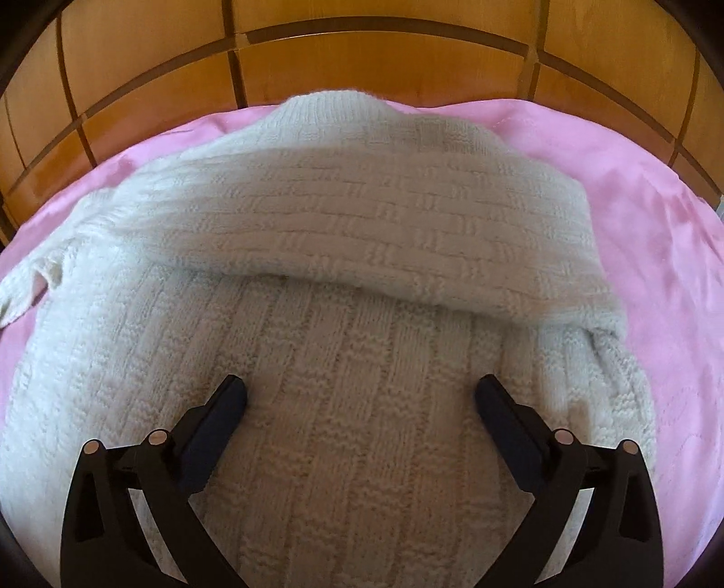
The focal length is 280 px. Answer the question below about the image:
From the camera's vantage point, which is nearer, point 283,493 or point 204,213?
point 283,493

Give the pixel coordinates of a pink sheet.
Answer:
[670,235]

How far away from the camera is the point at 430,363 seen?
0.363ft

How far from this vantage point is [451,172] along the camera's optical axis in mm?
150

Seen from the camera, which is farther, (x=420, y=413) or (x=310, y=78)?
(x=310, y=78)

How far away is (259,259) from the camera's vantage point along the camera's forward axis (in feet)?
0.403

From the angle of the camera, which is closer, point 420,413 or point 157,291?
point 420,413

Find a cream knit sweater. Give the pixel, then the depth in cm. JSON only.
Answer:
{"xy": [344, 344], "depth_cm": 11.5}

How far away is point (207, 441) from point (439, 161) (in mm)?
186

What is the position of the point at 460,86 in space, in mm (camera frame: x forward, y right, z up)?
(260, 125, 272)

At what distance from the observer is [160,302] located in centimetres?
12.7

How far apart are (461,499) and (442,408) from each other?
0.039m

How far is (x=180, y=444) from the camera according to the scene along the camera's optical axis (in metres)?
0.063

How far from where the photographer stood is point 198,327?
119 mm

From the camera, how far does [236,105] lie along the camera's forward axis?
0.289 m

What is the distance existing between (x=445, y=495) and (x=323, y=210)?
139mm

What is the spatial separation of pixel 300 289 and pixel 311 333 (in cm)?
2.3

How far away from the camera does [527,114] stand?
0.233 m

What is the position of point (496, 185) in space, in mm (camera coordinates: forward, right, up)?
(144, 80, 70)
